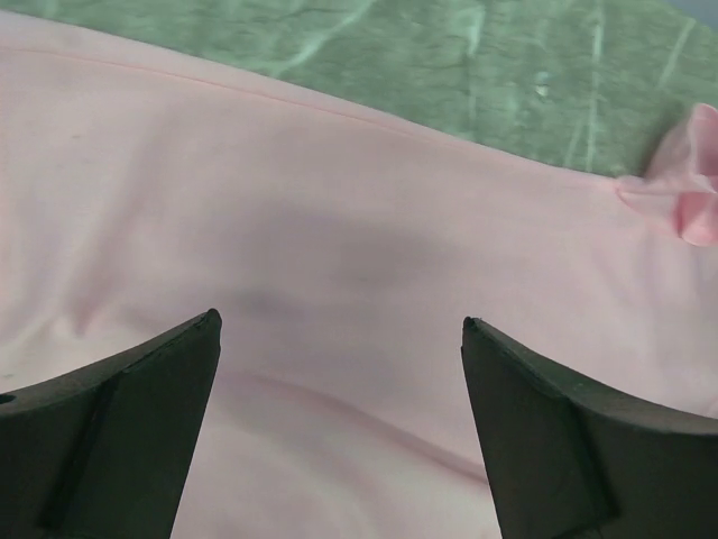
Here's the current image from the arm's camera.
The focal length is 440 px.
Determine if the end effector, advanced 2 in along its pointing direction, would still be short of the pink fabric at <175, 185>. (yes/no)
yes

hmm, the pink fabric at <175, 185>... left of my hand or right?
left

